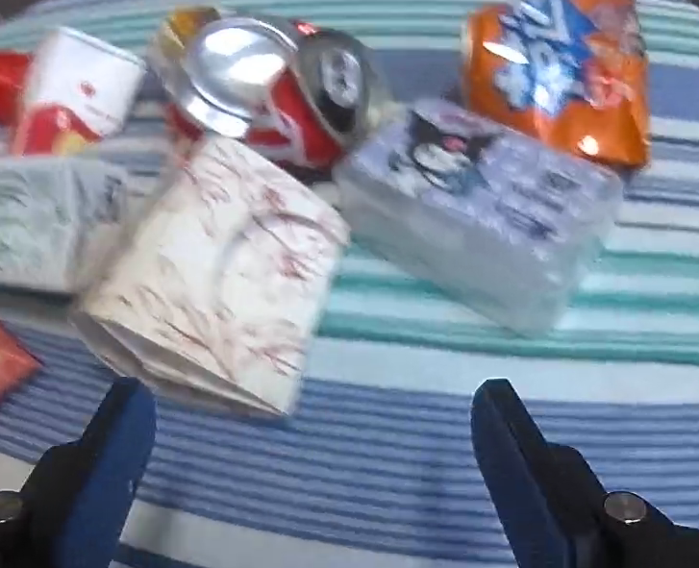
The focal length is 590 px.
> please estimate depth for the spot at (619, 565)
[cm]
6.9
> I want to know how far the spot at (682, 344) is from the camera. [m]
0.171
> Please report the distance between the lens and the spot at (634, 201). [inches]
8.2
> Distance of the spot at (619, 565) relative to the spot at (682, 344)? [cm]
12.5
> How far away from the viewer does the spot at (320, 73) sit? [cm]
20.8
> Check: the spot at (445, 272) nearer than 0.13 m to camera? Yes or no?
no
